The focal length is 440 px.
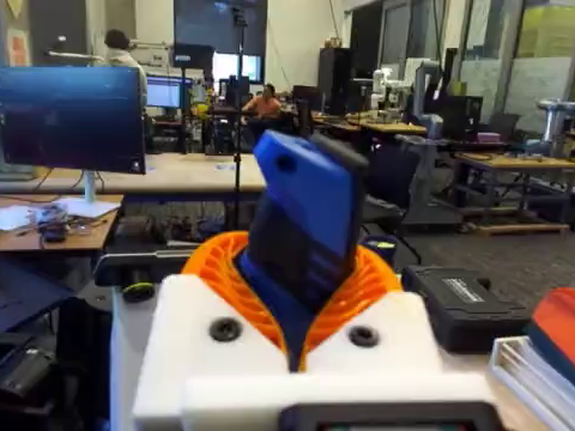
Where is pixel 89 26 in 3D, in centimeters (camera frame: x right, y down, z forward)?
(-206.4, -196.9, 452.3)

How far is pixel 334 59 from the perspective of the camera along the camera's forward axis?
5.495 m

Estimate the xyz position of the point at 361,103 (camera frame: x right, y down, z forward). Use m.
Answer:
(0.842, -1.285, 4.996)

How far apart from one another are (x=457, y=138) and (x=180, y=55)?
2693 millimetres

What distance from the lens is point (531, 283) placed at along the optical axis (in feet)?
10.338

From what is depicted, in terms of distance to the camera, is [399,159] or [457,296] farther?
[399,159]

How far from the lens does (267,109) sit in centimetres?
451.6

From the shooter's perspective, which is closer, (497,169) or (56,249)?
(56,249)

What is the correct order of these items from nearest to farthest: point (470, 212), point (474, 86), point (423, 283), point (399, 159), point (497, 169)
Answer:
point (423, 283), point (399, 159), point (497, 169), point (470, 212), point (474, 86)

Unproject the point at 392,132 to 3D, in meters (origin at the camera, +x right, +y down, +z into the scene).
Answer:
(0.905, -0.722, 3.778)

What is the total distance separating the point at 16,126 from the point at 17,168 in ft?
2.101

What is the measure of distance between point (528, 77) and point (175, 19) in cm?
431.3

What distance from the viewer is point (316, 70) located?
621.8 cm

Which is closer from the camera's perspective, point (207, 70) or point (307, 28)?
point (207, 70)

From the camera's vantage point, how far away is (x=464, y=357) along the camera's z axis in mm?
731

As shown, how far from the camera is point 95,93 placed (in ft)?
5.157

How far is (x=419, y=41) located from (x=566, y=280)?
12.330 feet

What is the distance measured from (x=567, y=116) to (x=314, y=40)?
3.452 meters

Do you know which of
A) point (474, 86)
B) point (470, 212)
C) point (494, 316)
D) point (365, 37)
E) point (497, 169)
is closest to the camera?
point (494, 316)

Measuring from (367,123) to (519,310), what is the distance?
3.496 metres

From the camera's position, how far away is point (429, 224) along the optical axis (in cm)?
398.0

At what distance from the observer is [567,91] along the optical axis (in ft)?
15.269

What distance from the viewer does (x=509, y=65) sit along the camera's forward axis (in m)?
5.178
